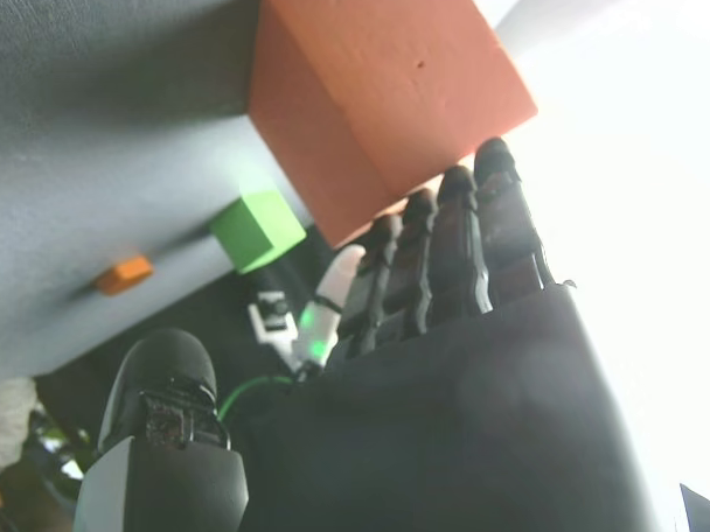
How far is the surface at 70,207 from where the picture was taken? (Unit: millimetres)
Approximately 229 millimetres.
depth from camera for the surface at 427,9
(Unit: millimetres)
Approximately 181 millimetres.
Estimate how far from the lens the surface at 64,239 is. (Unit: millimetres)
Approximately 264 millimetres.
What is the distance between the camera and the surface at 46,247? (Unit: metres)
Approximately 0.259 metres.
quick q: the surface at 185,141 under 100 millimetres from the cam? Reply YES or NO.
NO.
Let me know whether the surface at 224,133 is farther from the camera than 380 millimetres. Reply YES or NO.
NO.
